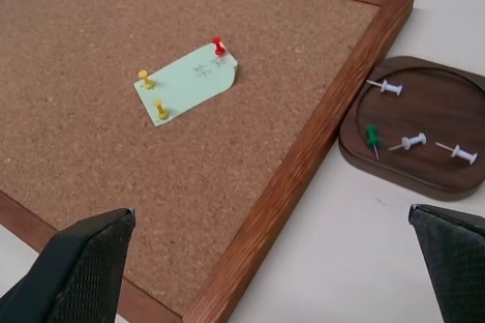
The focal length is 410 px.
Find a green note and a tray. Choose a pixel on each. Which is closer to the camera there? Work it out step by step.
Green note: pixel (186, 84), depth ≈ 29.8 cm
Tray: pixel (429, 126), depth ≈ 24.6 cm
Depths: 24.6 < 29.8
Answer: tray
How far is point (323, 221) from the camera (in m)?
0.24
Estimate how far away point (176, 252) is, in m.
0.24
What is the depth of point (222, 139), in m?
0.27
